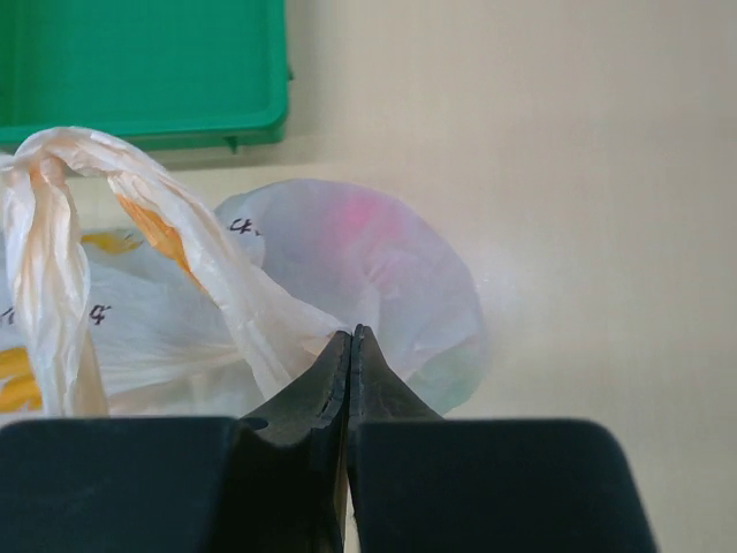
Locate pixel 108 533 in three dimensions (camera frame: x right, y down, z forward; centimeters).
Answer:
(-1.7, 1.7, 2.9)

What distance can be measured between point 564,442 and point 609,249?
0.360 metres

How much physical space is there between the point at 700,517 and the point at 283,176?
0.397 m

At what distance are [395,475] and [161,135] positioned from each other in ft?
1.119

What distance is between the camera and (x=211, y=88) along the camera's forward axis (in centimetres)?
36.7

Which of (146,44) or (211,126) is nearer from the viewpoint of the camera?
(211,126)

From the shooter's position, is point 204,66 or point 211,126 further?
point 204,66

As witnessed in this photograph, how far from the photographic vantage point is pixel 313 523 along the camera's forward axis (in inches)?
2.44

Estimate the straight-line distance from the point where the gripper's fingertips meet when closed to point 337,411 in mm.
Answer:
66

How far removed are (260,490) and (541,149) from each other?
0.372 meters

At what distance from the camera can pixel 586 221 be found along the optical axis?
35.2cm

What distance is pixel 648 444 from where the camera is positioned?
1.080 feet

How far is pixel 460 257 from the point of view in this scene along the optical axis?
323 mm

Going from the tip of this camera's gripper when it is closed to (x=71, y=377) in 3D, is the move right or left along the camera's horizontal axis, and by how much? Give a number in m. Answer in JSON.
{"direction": "left", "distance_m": 0.076}

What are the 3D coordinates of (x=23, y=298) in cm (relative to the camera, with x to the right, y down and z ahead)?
(-9.3, 0.5, 12.1)

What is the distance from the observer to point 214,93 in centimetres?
36.6

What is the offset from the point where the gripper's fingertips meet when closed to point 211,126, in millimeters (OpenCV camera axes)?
(-104, -124, 160)

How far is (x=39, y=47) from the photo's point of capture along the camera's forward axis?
372 millimetres

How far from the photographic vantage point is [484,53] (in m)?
0.371

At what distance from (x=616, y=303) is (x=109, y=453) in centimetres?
37.2

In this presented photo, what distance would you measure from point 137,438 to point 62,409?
0.369ft

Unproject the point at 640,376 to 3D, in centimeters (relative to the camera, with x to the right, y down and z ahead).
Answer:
(20.1, 7.1, 33.5)

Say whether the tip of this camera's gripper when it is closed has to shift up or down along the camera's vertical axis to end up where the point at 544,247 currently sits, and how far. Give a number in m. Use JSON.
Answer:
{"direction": "up", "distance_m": 0.044}

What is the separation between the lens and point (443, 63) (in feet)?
1.212

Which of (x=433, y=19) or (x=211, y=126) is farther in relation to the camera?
(x=433, y=19)
